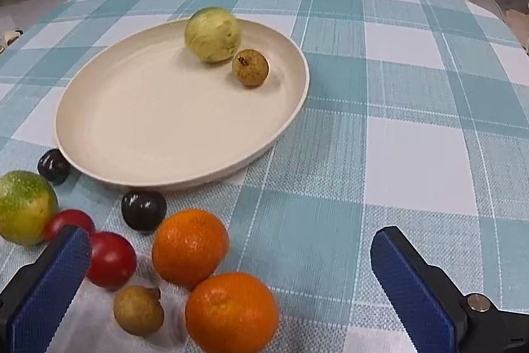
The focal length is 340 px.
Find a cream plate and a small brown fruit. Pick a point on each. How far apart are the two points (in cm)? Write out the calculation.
Cream plate: pixel (149, 117), depth ≈ 26.1 cm
Small brown fruit: pixel (250, 67), depth ≈ 25.5 cm
Difference across the image ≈ 8.7 cm
Depth difference = 26.1 − 25.5 = 0.6 cm
Distance = √(difference across the image² + depth difference²) = √(8.7² + 0.6²) = 8.7 cm
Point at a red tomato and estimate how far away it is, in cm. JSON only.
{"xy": [112, 267], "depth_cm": 15.5}
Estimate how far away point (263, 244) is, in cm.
17.8
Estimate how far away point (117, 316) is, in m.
0.138
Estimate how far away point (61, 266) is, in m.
0.083
